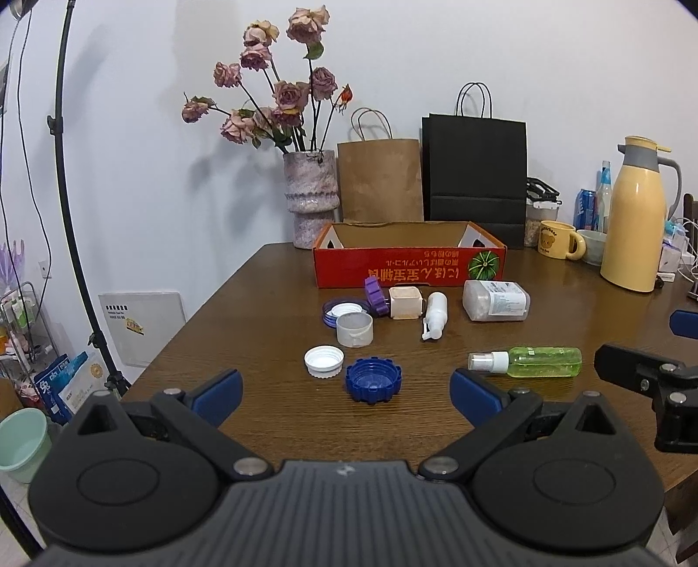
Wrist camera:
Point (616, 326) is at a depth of 373 mm.
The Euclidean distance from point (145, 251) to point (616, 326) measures 1261 mm.
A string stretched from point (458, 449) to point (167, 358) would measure 406 mm.
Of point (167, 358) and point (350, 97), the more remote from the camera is point (350, 97).
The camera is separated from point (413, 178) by 765 mm.
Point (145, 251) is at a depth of 955 mm.
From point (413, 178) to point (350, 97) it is 277 mm.
